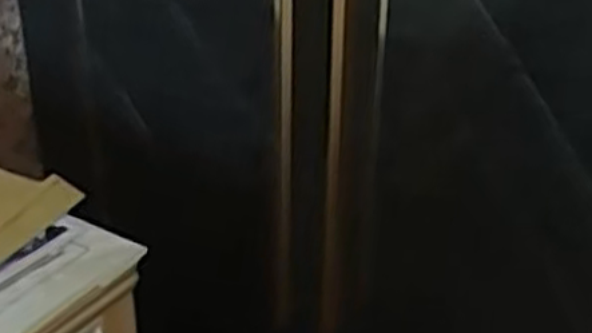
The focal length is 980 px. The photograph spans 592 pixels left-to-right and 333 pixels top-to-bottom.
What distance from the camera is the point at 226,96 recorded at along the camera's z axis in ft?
3.758

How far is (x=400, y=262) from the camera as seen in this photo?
4.138 ft

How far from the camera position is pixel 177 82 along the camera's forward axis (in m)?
1.165

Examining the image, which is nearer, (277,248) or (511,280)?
(511,280)

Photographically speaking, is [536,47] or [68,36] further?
[68,36]

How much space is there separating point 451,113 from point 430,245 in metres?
0.221

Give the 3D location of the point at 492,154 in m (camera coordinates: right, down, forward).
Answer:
(0.216, -0.013, 1.085)

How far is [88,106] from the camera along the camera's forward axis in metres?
1.290

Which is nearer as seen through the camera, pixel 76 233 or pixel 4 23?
pixel 76 233

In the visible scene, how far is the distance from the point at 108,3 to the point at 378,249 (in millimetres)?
456

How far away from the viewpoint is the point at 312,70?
104.0 cm

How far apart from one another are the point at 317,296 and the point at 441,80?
42.5 cm

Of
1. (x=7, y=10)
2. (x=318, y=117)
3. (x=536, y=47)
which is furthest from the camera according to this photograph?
(x=7, y=10)

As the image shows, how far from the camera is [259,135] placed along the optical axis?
1.179 metres

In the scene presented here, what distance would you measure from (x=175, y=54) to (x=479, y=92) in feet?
1.180

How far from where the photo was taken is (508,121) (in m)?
1.033

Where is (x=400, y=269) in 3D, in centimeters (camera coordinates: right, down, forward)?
(13.4, 13.3, 126.2)

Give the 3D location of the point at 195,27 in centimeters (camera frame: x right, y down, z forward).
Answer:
(-11.3, -15.6, 111.1)

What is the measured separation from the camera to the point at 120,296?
0.870 metres

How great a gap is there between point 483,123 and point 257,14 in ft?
0.882

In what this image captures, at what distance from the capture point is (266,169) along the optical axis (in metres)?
1.222

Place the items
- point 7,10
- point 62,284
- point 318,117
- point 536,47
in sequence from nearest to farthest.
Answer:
point 62,284 → point 536,47 → point 318,117 → point 7,10

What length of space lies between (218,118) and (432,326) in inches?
15.13
